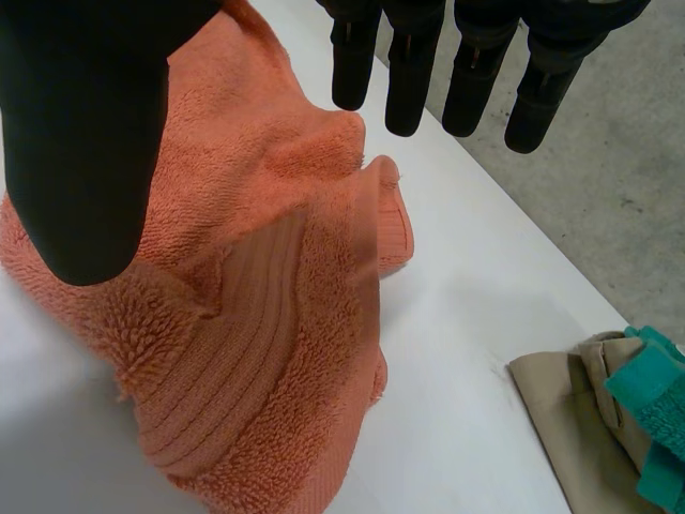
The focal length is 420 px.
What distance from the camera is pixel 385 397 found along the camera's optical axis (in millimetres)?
227

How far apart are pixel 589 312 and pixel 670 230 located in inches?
6.54

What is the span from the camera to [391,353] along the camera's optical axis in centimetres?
25.1

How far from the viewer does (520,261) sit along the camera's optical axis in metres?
0.47

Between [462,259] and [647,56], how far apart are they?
38.0 cm

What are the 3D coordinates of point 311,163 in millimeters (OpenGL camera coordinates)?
(-17, 58, -273)

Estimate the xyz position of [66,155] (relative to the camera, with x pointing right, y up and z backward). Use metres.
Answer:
(-0.040, 0.015, -0.062)

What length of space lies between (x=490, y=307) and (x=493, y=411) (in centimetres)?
10.7

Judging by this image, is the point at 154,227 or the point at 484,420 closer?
the point at 154,227

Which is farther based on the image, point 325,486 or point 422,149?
point 422,149

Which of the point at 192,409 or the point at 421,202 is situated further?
the point at 421,202

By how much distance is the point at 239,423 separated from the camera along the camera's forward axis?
4.96 inches

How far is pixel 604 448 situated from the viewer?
278 mm

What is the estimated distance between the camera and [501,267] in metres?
0.43

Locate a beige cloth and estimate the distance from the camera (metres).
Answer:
(567, 419), 0.283 metres

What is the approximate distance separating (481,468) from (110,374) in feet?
0.65

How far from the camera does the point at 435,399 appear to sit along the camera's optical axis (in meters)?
0.25

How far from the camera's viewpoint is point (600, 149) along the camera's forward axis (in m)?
0.56
